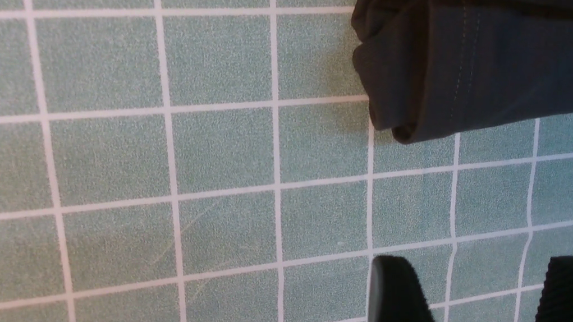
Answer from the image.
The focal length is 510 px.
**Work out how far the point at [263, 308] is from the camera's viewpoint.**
25.0 cm

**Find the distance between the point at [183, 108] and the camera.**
21.6 cm

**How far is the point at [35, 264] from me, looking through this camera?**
21.4 cm

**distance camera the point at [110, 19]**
20.0 cm

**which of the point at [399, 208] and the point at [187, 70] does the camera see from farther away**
the point at [399, 208]

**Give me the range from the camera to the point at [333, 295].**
25.9 cm

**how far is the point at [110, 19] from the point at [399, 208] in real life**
16.0 cm

